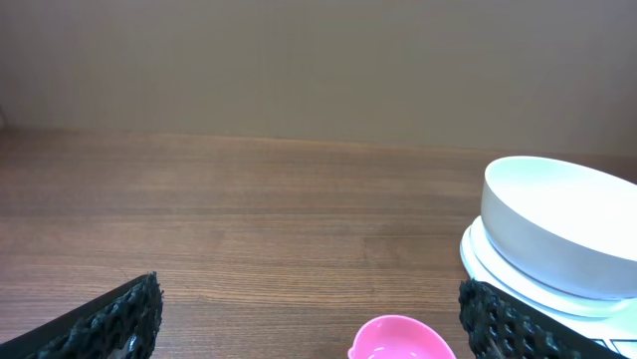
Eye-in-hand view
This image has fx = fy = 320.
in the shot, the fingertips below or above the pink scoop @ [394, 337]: above
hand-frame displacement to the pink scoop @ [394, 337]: 0.060 m right, 0.151 m down, 0.103 m forward
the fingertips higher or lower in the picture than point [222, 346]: higher
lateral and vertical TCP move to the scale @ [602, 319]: 0.245 m right, 0.157 m down
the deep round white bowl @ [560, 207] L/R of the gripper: right
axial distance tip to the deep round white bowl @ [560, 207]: 0.235 m
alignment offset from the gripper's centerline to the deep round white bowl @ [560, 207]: 0.268 m right, 0.111 m down
